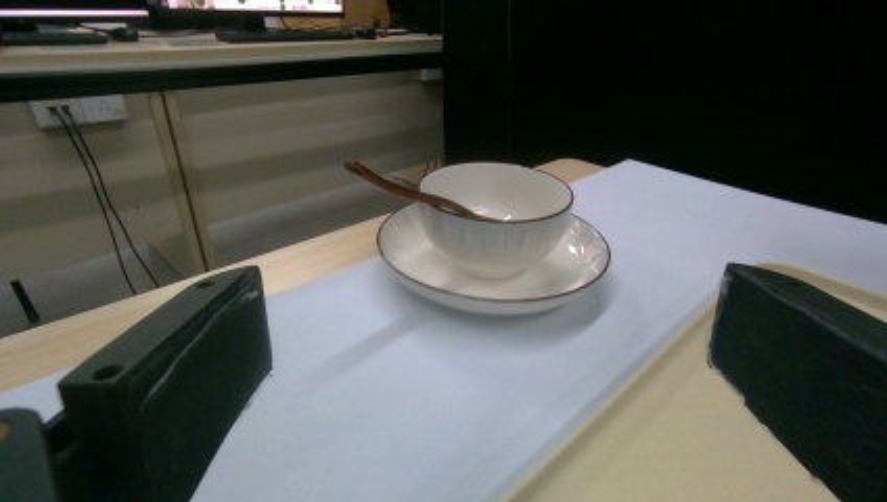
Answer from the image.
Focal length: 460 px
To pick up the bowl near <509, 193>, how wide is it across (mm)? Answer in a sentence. Side to side, the width of the bowl near <509, 193> is about 103 mm.
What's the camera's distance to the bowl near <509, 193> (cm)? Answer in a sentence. The camera is separated from the bowl near <509, 193> by 38.2 cm.
